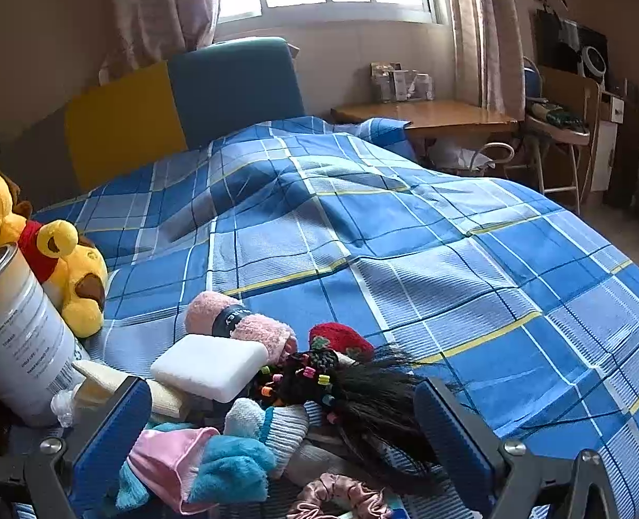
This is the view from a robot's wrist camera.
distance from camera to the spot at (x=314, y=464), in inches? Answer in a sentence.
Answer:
The camera is separated from the spot at (x=314, y=464) by 6.9 inches.
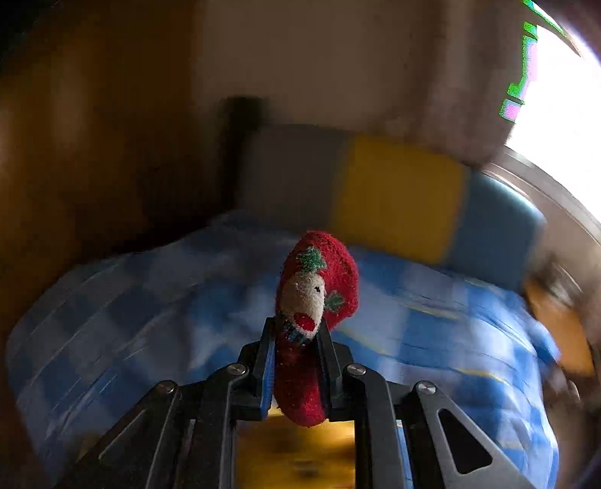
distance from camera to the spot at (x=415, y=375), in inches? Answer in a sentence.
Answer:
The camera is separated from the spot at (x=415, y=375) by 16.3 inches.
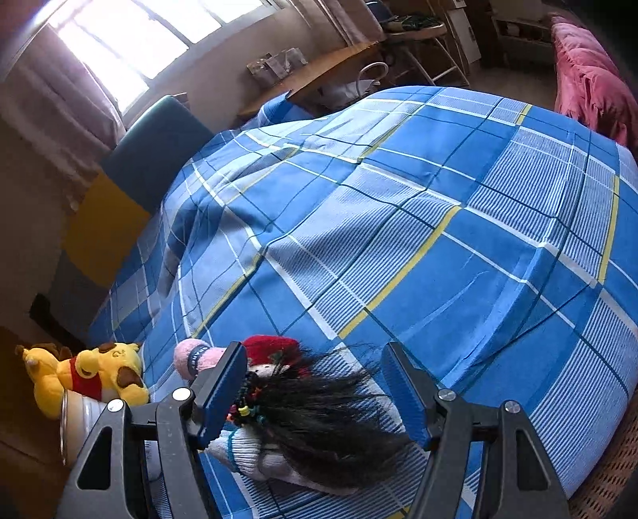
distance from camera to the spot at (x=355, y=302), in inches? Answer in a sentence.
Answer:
The camera is separated from the spot at (x=355, y=302) by 8.4 inches.
